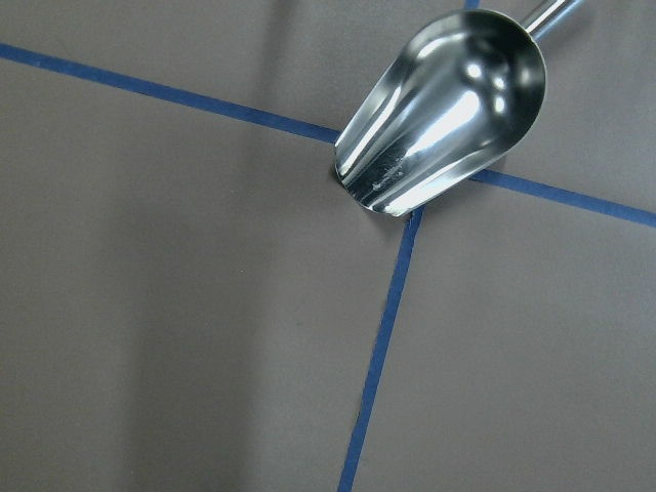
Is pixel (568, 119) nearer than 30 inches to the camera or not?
Yep.
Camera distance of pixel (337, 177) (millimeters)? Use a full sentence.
The depth of pixel (337, 177) is 349 millimeters.
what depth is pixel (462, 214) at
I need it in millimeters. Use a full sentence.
In camera coordinates, pixel (462, 214) has a depth of 352 millimeters.
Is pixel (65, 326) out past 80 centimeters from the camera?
Nope.
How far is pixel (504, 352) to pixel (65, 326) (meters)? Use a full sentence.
The actual distance between pixel (504, 352) and pixel (65, 326) is close to 0.33 meters.
